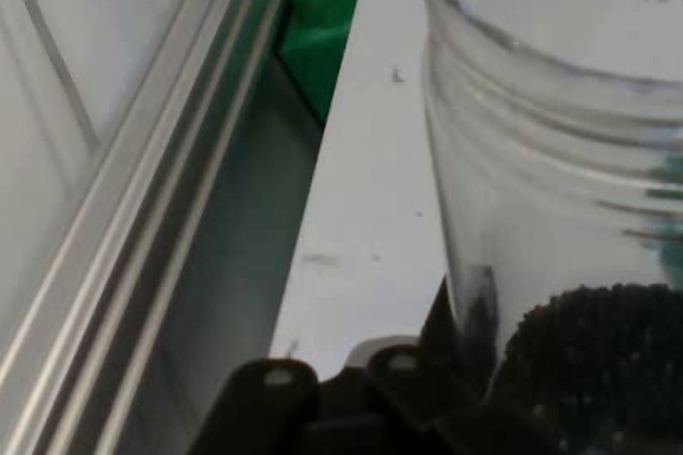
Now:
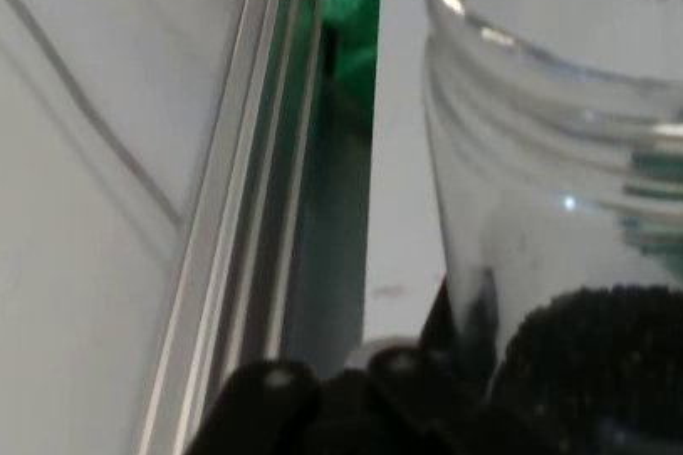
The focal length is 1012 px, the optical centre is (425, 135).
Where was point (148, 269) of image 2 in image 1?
[50, 185]
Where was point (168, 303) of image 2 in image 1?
[66, 223]
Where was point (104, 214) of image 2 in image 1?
[21, 116]
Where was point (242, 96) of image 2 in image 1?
[190, 38]
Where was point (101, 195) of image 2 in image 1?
[22, 97]
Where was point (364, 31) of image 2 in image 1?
[328, 10]
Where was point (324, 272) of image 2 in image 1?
[220, 238]
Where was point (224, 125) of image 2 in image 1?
[164, 61]
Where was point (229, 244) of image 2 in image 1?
[147, 179]
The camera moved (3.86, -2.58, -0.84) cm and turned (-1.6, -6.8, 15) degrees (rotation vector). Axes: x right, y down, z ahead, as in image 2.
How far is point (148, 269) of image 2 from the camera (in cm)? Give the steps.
Same point in image 1: (50, 185)
Lens distortion: small
Without the rotation = (50, 185) rotated by (1.6, 6.8, -15) degrees = (202, 232)
Parallax in x = 202 - 148 = 54 px
Pixels from centre = 202 - 425 = -223 px
Depth = (focal length * move right - pixels from centre * move ahead) / parallax = (1012 * 3.86 - (-223) * (-0.84)) / 54 = (3906.32 - 187.32) / 54 = 3719 / 54 = 68.9 cm
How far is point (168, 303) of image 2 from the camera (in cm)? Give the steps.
Same point in image 1: (66, 223)
Lens distortion: small
Without the rotation = (66, 223) rotated by (1.6, 6.8, -15) degrees = (226, 264)
Parallax in x = 226 - 168 = 58 px
Pixels from centre = 226 - 425 = -199 px
Depth = (focal length * move right - pixels from centre * move ahead) / parallax = (1012 * 3.86 - (-199) * (-0.84)) / 58 = (3906.32 - 167.16) / 58 = 3739.16 / 58 = 64.5 cm
